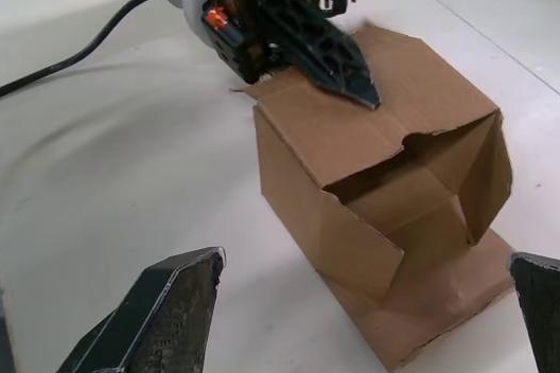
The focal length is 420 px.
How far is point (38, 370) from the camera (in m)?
0.181
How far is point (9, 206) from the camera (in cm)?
23.0
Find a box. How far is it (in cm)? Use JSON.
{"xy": [388, 194], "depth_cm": 24.0}
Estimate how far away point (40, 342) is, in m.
0.189
